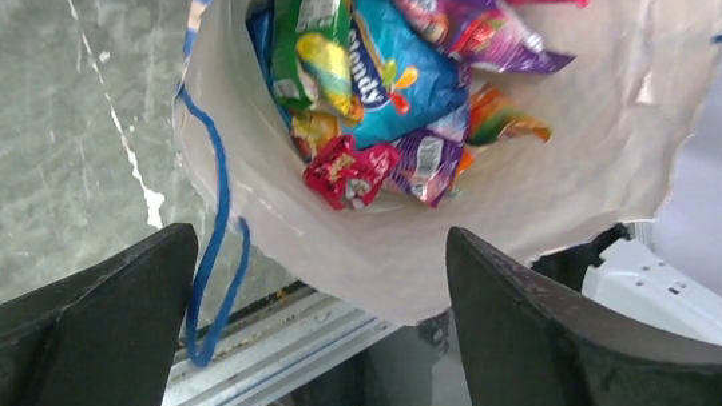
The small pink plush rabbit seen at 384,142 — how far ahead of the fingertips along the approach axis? Not found.
Which way, and how far, should the hand shift sideways to be centered on the snacks seen at 383,76? Right: 0.027 m.
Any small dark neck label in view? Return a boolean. False
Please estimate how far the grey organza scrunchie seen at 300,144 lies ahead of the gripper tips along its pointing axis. Grey organza scrunchie not found.
